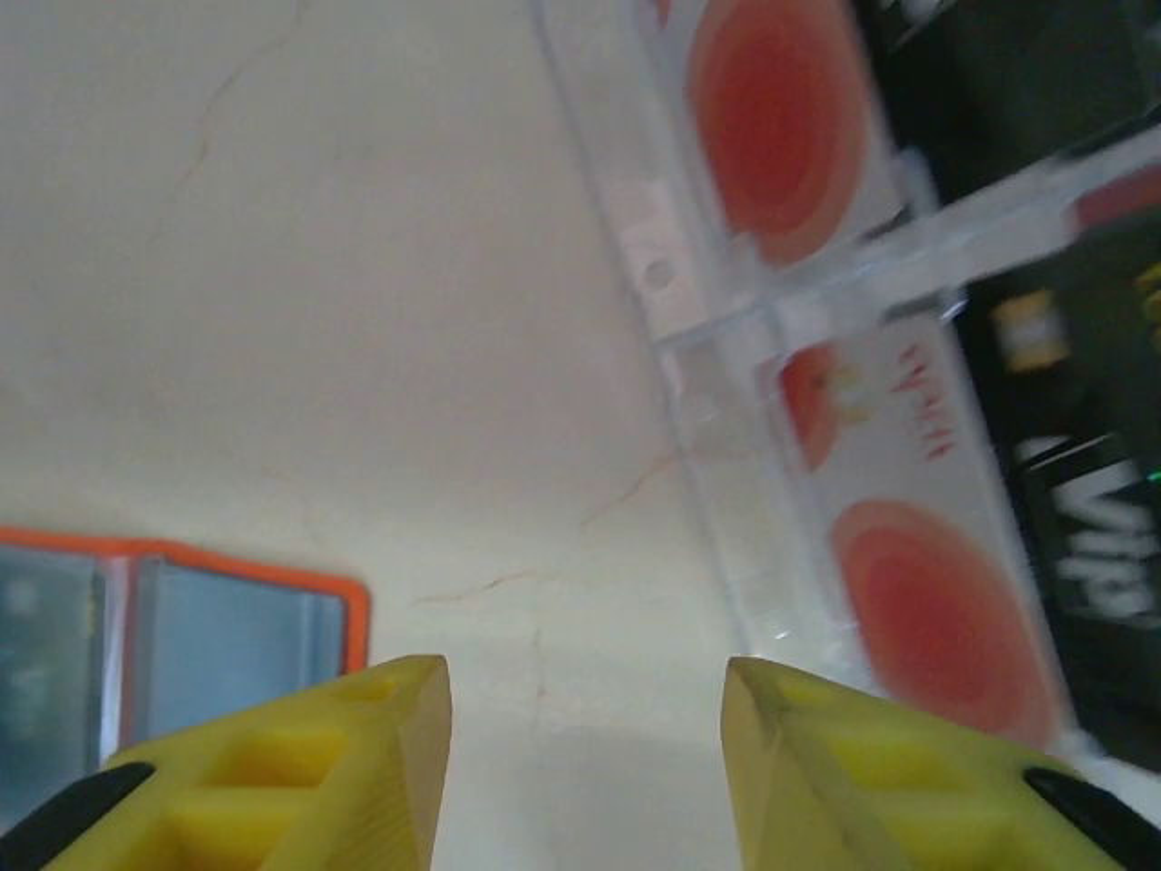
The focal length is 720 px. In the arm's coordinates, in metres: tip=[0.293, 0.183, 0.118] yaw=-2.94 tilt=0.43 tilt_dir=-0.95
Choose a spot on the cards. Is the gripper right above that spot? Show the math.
Cards: pixel (1089, 563)
Going straight down, the gripper lands at: (654, 528)
Error right in the image ~ 0.072 m
Error up in the image ~ 0.014 m (measured parallel to the ground, though from here the point appears below the landing spot)
Image right, in the arm's axes = (cos(yaw), sin(yaw)) = (cos(-2.94), sin(-2.94)) = (-0.980, -0.200)
Image up, in the arm's axes = (-sin(yaw), cos(yaw)) = (0.200, -0.980)
Move = error right * image right + error up * image up = 0.072 * (-0.980, -0.200) + 0.014 * (0.200, -0.980) = (-0.068, -0.028) m
Target = tip + move = (0.293, 0.183) + (-0.068, -0.028) = (0.225, 0.155) m
Length of the move = sqrt((-0.068)**2 + (-0.028)**2) = 0.074 m
Lined up (within 0.02 m)? 0.074 >= 0.02, so no
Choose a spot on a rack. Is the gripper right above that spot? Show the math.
Rack: pixel (726, 343)
Going straight down, the gripper lands at: (654, 528)
Error right in the image ~ 0.018 m
Error up in the image ~ 0.050 m
Image right, in the arm's axes = (cos(yaw), sin(yaw)) = (cos(-2.94), sin(-2.94)) = (-0.980, -0.200)
Image up, in the arm's axes = (-sin(yaw), cos(yaw)) = (0.200, -0.980)
Move = error right * image right + error up * image up = 0.018 * (-0.980, -0.200) + 0.050 * (0.200, -0.980) = (-0.008, -0.053) m
Target = tip + move = (0.293, 0.183) + (-0.008, -0.053) = (0.285, 0.130) m
Length of the move = sqrt((-0.008)**2 + (-0.053)**2) = 0.054 m
Lined up (within 0.02 m)? 0.054 >= 0.02, so no
